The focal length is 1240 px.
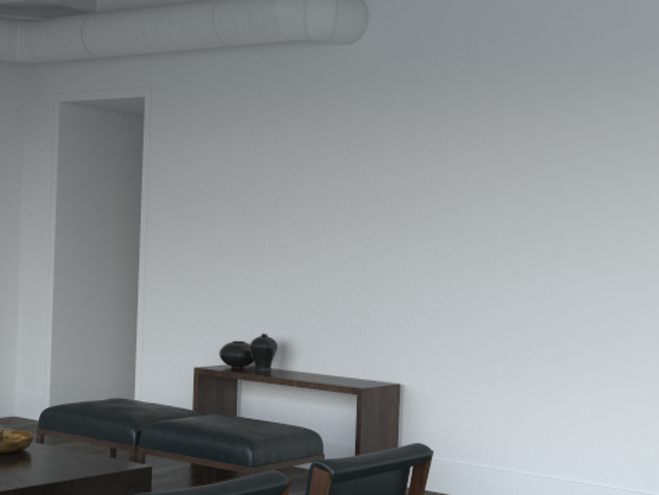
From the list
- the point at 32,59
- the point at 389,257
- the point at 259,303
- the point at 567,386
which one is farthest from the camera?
the point at 32,59

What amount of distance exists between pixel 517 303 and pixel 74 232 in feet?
13.4

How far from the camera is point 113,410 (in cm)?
698

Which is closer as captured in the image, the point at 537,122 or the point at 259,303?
the point at 537,122

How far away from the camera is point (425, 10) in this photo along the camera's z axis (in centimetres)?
739

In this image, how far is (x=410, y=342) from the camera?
7.42 metres

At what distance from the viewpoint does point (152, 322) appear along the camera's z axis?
883cm

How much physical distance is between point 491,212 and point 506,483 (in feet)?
5.06

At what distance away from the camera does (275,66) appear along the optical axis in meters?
8.14

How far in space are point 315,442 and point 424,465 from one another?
6.16 ft

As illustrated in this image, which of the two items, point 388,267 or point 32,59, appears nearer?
point 388,267

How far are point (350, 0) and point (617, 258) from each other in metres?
2.35

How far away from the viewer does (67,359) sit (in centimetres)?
966

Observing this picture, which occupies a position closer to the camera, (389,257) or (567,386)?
(567,386)

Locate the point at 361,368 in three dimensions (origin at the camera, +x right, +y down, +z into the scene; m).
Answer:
(0.20, 0.75, 7.65)

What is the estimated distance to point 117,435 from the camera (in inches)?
268

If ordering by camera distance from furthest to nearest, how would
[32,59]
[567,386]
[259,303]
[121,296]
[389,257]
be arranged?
[121,296]
[32,59]
[259,303]
[389,257]
[567,386]

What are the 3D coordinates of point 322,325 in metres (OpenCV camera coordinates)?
(-0.04, 0.50, 7.85)

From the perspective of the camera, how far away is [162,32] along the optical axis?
8198mm

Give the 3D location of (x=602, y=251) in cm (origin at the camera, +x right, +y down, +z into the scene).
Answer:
(148, 2, 663)

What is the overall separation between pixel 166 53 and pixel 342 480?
5.11 meters

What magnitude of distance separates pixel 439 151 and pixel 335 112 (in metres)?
0.85

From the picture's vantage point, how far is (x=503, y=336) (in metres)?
7.01
